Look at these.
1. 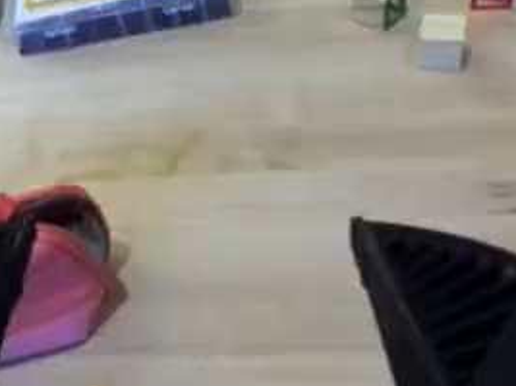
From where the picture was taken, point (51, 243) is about 37.5 cm away.
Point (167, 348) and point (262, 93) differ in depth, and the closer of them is point (167, 348).
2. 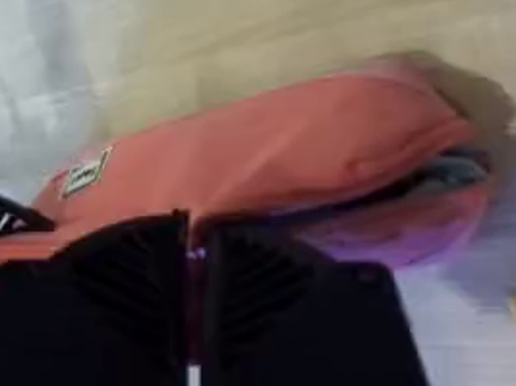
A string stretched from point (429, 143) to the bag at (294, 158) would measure 4.3 cm.
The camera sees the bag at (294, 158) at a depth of 22.5 cm.
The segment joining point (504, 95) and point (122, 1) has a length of 18.7 cm.
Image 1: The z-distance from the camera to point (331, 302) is 42.1 cm.
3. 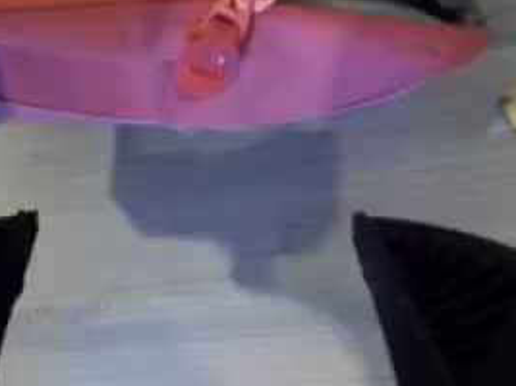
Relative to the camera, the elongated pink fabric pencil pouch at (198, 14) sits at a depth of 21.0 cm.
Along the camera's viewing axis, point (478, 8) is 28.4 cm out.
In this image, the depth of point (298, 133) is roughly 30.5 cm.
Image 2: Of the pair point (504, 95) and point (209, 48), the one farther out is point (209, 48).
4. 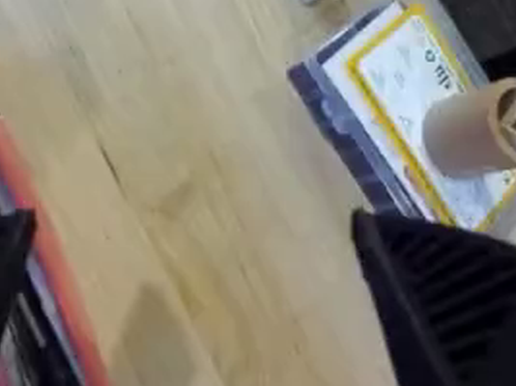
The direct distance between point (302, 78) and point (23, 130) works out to 19.5 cm.
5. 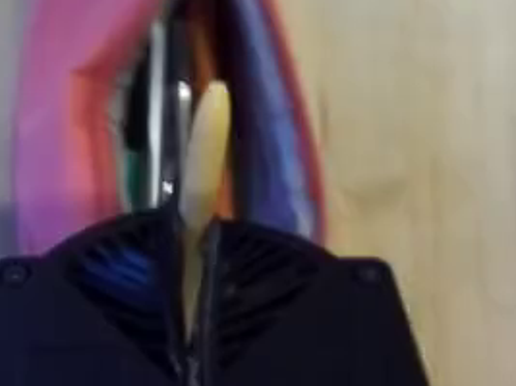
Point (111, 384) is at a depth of 12.4 cm.
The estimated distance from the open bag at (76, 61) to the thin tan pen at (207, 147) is 7.3 cm.
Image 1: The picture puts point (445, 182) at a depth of 46.7 cm.
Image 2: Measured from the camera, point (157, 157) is 27.1 cm away.
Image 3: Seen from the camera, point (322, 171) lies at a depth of 30.7 cm.
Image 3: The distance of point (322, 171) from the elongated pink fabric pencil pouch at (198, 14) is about 11.6 cm.
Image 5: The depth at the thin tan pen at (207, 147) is 19.0 cm.
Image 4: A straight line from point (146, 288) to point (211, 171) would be 8.8 cm long.
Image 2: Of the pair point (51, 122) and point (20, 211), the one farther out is point (51, 122).
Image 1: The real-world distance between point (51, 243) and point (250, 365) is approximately 13.0 cm.
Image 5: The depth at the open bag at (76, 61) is 23.4 cm.
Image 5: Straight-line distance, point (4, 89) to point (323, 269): 19.0 cm.
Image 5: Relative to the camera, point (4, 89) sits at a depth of 29.1 cm.
